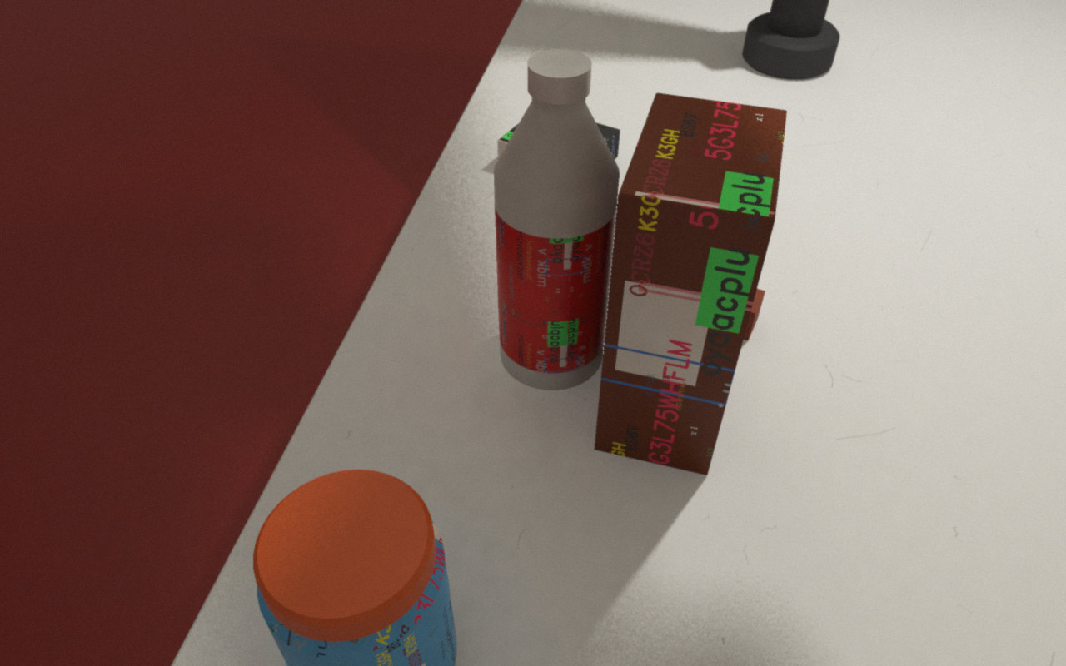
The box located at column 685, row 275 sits thirty-four centimetres from the camera.
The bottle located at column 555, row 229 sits thirty-nine centimetres from the camera.
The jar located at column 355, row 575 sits twenty-eight centimetres from the camera.
